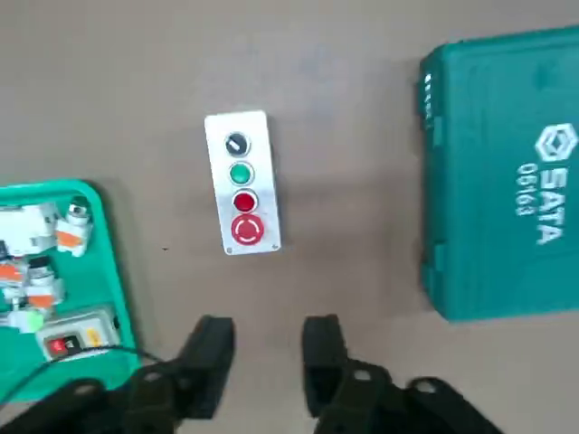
What's the camera's distance to the big green SATA case @ [506, 172]? Tell me briefly.
Its depth is about 16.0 in.
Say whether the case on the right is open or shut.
The case on the right is shut.
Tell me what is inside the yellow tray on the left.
The tray on the left is green, not yellow, and it holds white parts, some with orange markings, and a grey-white box with a red switch.
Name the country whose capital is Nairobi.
Nairobi is the capital of Kenya.
Find the depth of the spot at [311, 278]. Tell me briefly.
That's 20.5 in.
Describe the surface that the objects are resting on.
The objects are on a plain, smooth brownish-grey surface.
